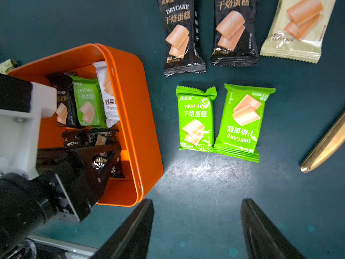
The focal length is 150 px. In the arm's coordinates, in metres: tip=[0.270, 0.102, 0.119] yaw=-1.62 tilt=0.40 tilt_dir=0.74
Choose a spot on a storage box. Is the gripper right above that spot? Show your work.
Storage box: pixel (136, 125)
Spot straight below the gripper: (217, 154)
Gap right in the picture ≈ -0.098 m
Gap up in the picture ≈ 0.036 m
Picture right, in the arm's axes = (cos(yaw), sin(yaw)) = (cos(-1.62), sin(-1.62)) = (-0.049, -0.999)
Picture up, in the arm's axes = (-sin(yaw), cos(yaw)) = (0.999, -0.049)
Move = gap right * picture right + gap up * picture up = -0.098 * (-0.049, -0.999) + 0.036 * (0.999, -0.049) = (0.041, 0.096) m
New position = tip + move = (0.270, 0.102) + (0.041, 0.096) = (0.311, 0.198) m
Length of the move = sqrt(0.041^2 + 0.096^2) = 0.104 m
Lined up (within 0.02 m)? 0.104 >= 0.02, so no
